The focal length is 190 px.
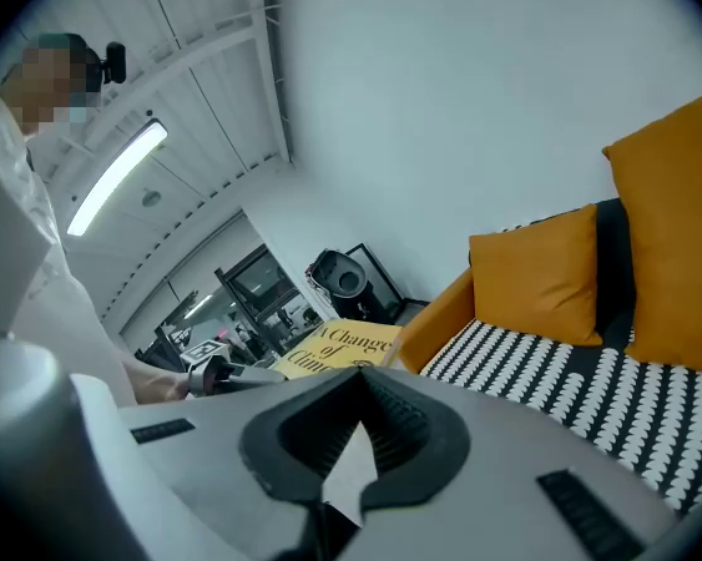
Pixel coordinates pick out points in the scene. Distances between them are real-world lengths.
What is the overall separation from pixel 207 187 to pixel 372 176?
2259 mm

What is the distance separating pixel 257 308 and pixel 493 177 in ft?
9.89

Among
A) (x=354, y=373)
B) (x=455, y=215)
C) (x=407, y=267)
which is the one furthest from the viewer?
(x=407, y=267)

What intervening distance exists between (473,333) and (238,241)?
9.629 feet

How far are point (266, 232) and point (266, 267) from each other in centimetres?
53.0

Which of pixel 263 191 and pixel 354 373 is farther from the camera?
pixel 263 191

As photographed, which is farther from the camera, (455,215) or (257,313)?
(257,313)

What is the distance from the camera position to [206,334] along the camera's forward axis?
8.769ft

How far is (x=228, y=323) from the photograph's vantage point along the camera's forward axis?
271.5 cm

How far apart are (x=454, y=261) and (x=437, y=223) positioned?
0.879 ft

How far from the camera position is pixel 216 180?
202.8 centimetres

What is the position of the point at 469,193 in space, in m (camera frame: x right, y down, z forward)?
(0.528, -0.386, 0.699)

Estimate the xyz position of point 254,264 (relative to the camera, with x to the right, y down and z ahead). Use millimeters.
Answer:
(-1412, -217, 2625)

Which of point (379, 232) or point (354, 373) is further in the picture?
point (379, 232)

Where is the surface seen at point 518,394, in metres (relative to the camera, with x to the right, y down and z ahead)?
(0.418, 0.302, 0.338)

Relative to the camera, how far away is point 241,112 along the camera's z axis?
139.3 cm

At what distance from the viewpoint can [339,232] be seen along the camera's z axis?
244.3cm

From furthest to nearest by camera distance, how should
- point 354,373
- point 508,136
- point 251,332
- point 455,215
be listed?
point 251,332, point 455,215, point 508,136, point 354,373

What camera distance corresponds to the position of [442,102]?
1.636 ft

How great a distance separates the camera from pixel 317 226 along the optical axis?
2452 millimetres

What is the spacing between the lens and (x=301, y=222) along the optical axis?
243.7 centimetres

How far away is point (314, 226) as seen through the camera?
96.47 inches

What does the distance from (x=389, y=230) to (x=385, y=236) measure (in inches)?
5.10
